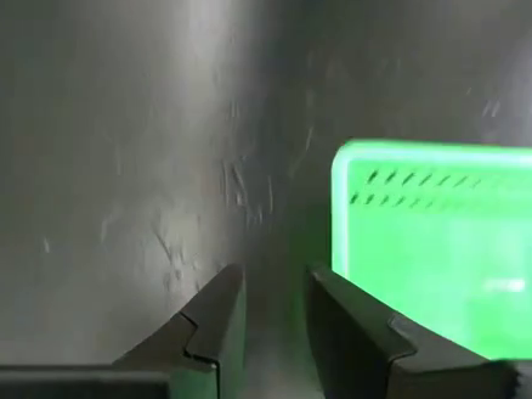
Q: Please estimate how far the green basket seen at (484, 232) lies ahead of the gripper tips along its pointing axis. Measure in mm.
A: 85 mm
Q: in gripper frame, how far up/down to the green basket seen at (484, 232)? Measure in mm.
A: 21 mm down
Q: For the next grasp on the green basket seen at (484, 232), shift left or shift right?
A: right
